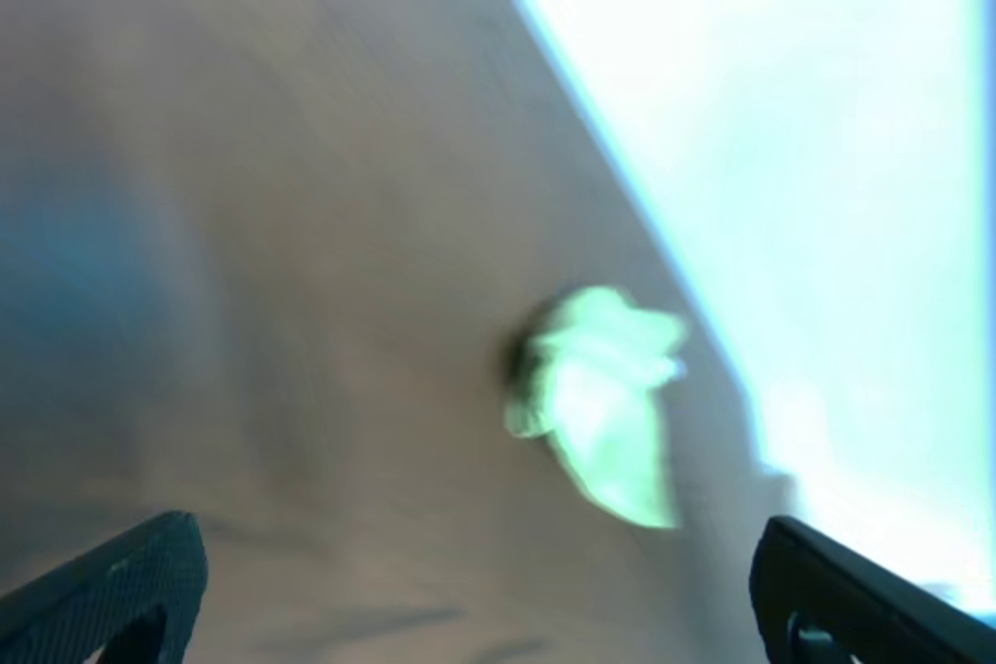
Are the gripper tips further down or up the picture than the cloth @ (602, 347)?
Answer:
down
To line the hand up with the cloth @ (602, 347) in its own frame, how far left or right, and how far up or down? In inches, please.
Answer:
right: 4 in and down: 5 in
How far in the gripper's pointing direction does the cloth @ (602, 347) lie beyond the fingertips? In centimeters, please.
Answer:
31 cm
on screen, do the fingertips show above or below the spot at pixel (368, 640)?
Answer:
above
